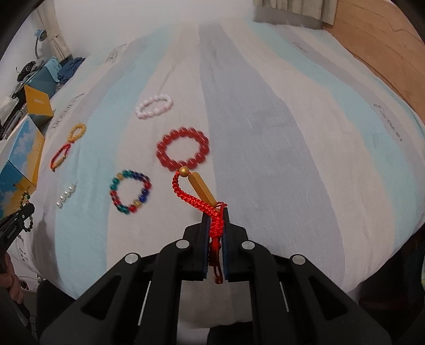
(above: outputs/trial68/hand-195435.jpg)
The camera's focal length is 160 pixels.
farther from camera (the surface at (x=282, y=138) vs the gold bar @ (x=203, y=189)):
the surface at (x=282, y=138)
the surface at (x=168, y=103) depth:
28.0 cm
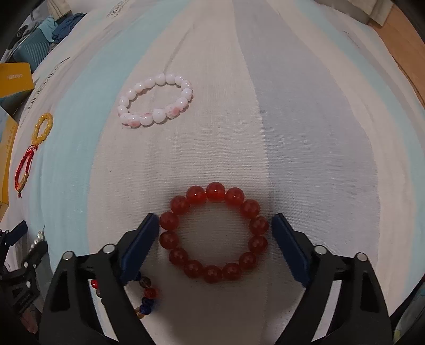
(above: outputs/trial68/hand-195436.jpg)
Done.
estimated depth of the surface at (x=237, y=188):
11.0 cm
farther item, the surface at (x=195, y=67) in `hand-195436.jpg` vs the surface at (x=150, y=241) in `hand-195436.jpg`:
the surface at (x=195, y=67) in `hand-195436.jpg`
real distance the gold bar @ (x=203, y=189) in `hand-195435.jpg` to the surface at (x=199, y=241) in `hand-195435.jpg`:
4.8 cm
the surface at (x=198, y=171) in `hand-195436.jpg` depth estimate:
11.8 cm
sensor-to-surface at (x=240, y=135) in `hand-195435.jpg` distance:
23.6 cm
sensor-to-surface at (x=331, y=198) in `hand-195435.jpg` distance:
17.7 cm
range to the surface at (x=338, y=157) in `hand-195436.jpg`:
12.3 cm
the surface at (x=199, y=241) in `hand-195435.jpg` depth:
7.7 cm
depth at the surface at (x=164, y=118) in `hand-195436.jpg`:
12.8 cm
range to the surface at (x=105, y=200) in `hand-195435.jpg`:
19.3 cm
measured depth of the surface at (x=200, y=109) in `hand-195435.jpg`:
27.2 cm
